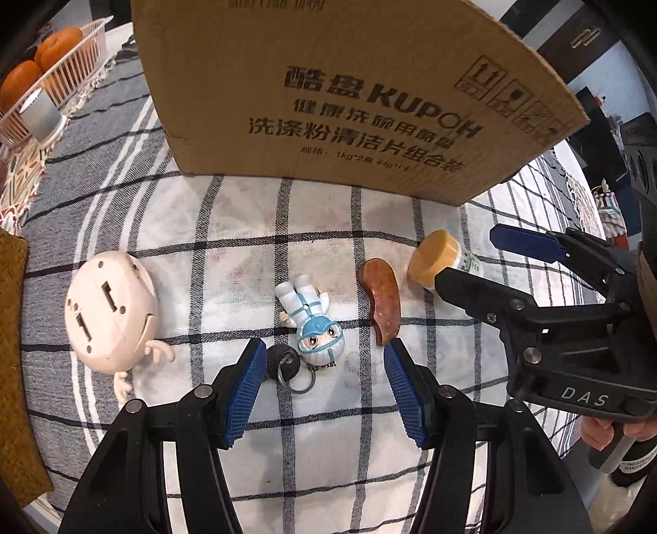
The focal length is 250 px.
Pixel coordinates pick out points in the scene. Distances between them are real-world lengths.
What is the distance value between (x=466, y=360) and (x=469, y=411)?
13.1 cm

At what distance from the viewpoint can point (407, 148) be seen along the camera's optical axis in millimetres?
127

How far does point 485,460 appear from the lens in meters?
0.160

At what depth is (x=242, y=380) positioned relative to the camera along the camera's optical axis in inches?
3.39

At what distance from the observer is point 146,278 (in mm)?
115

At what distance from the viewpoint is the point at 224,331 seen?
0.139 meters

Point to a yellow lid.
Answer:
(442, 263)

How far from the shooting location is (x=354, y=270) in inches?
6.54

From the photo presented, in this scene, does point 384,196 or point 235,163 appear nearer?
point 235,163

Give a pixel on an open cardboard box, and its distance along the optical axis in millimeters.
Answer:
[349,95], 91 millimeters

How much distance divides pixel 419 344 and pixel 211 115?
0.191 m

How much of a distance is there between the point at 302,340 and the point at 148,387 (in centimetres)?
10.6

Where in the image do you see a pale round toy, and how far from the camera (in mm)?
(110, 311), 93 mm

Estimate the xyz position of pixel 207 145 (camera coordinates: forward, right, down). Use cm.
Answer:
(12.1, -6.9, -7.8)

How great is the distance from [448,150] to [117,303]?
20.1cm

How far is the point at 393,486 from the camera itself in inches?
5.49

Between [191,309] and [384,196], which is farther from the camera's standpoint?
[384,196]

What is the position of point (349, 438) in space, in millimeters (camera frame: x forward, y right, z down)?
(142, 16, 105)

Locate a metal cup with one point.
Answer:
[41, 115]

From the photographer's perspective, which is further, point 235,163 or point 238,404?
point 235,163

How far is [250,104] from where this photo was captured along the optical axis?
0.094 metres
